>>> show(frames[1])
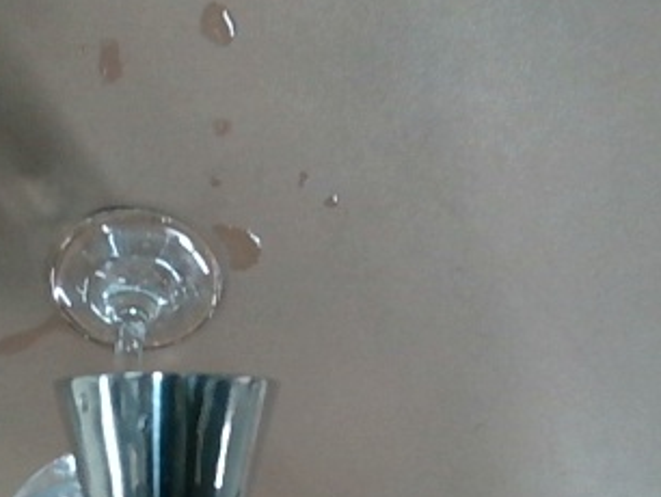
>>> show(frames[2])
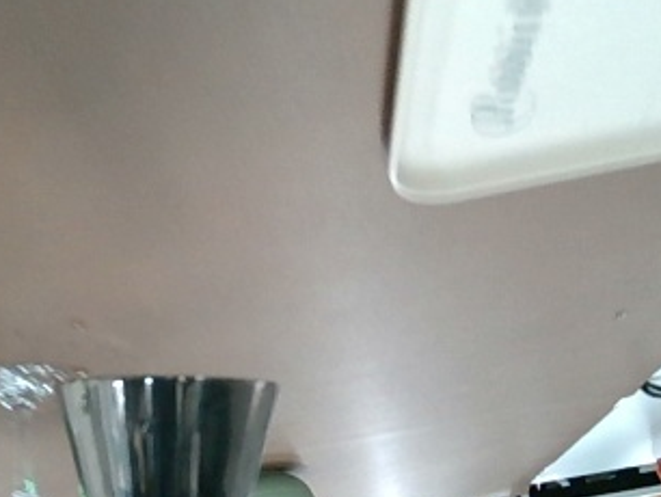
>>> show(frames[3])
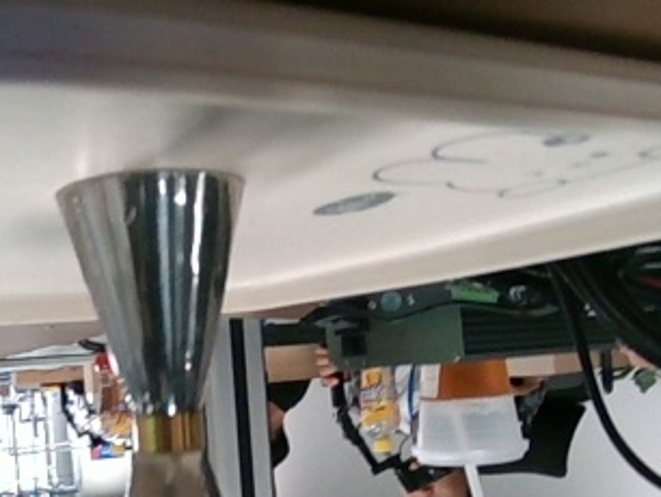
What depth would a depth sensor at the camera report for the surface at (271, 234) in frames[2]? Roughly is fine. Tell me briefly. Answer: About 43 cm from the camera.
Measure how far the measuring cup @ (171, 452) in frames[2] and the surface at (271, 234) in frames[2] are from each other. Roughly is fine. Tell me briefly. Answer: That's roughly 30 cm.
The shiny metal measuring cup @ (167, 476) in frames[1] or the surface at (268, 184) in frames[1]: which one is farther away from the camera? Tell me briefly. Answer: The surface at (268, 184) in frames[1], by depth.
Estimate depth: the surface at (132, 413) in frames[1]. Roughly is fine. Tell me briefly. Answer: Estimated at 13 cm.
